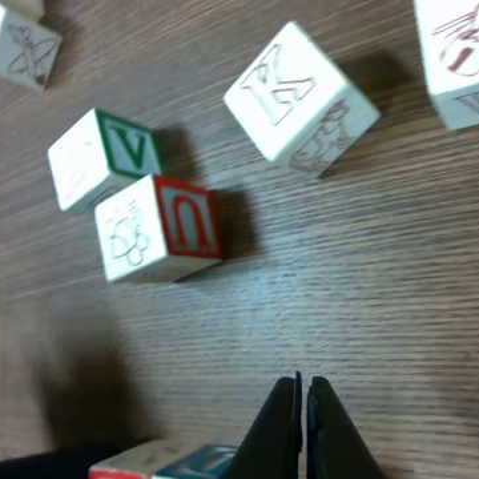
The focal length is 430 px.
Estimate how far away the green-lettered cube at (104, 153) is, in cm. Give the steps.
Actual span ≈ 4.2 cm
Opposite edges: (54, 180), (149, 129)
Apparent span = √((149 − 54)² + (180 − 129)²) = 108 px
Distance = focal length × actual span / apparent span = 430 × 4.2 / 108 = 16.7 cm
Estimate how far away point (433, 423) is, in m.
0.124
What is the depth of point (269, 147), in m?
0.122
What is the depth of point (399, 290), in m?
0.132
